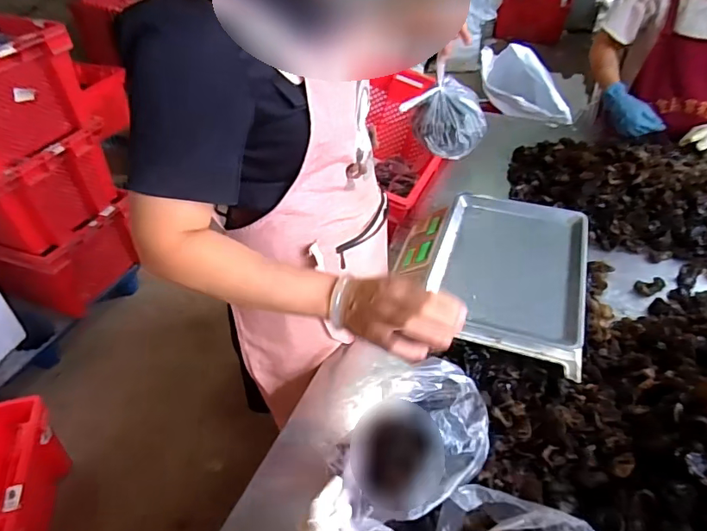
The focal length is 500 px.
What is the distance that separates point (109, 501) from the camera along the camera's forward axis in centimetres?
129.8

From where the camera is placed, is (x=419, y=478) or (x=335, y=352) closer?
(x=419, y=478)

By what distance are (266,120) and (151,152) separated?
5.11 inches

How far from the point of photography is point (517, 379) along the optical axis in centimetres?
74.4

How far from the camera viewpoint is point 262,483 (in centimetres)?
64.8

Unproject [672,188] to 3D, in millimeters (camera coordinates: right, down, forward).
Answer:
(634, -154, 986)

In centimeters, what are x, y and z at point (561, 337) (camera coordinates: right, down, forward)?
(29.7, 10.3, 70.5)

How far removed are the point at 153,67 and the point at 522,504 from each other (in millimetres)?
594

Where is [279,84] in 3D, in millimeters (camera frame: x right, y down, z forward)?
(-82, -202, 552)

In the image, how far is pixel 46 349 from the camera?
1.56 m

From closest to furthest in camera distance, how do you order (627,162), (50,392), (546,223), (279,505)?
(279,505)
(546,223)
(627,162)
(50,392)

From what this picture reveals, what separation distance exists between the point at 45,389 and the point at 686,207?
5.789ft

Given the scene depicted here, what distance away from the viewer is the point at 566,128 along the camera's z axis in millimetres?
1308

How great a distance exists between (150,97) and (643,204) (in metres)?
0.92

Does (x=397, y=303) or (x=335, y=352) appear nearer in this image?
(x=397, y=303)

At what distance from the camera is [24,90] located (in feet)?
4.29

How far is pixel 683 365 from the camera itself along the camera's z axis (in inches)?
26.92

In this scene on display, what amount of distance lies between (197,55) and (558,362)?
0.61m

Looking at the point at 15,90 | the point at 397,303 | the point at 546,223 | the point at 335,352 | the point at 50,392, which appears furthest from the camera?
the point at 50,392

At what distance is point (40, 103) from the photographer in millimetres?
1345

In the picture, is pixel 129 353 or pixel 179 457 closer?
pixel 179 457

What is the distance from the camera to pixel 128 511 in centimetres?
129.3

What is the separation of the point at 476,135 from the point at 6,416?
48.02 inches
